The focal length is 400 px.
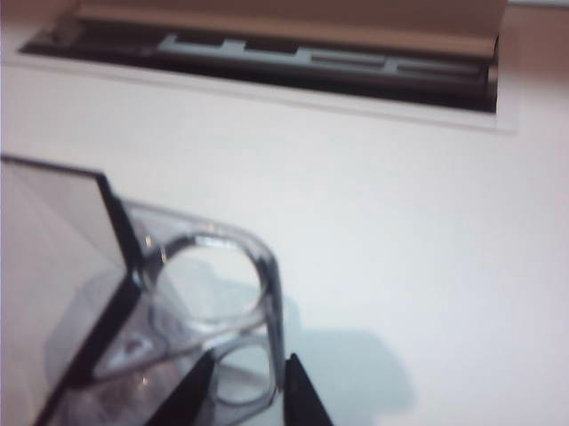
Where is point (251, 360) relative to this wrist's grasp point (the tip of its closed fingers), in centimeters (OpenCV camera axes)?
(-0.7, 2.5, 7.3)

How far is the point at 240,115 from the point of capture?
26.7 centimetres

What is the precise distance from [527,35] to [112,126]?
0.299 meters

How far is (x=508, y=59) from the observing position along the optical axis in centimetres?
27.7

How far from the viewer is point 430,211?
0.206 meters

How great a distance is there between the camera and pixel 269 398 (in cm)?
15.9

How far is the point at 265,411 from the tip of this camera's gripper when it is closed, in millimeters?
73

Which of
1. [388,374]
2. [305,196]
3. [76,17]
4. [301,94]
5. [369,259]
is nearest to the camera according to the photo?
[388,374]

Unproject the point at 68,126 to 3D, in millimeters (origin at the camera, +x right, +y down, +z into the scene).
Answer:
(-150, -58, 276)

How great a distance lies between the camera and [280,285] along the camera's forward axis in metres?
0.189

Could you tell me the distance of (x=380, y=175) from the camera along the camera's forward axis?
0.735 ft

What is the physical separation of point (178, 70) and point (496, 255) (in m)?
0.249

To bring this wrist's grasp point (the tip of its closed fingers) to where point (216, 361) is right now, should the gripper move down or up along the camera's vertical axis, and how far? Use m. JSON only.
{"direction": "down", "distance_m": 0.025}

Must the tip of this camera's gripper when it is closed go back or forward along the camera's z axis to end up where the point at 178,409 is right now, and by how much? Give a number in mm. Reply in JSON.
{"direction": "back", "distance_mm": 18}

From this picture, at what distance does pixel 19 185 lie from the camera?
0.245 meters

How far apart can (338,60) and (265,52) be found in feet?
0.188

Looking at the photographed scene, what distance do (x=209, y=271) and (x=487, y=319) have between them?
0.126 metres

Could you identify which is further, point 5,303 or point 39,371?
point 5,303

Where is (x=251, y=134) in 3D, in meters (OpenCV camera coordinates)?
(-0.024, -0.049, 0.255)

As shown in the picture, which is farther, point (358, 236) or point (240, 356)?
point (358, 236)

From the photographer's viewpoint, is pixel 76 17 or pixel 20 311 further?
pixel 76 17

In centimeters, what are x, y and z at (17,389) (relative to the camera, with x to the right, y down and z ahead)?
(-11.5, 7.5, 17.0)

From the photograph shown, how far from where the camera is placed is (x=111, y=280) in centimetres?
19.8

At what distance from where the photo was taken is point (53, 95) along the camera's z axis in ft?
0.986

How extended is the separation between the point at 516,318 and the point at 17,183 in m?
0.278

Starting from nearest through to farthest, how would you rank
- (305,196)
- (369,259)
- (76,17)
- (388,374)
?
1. (388,374)
2. (369,259)
3. (305,196)
4. (76,17)

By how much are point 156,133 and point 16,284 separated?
118 mm
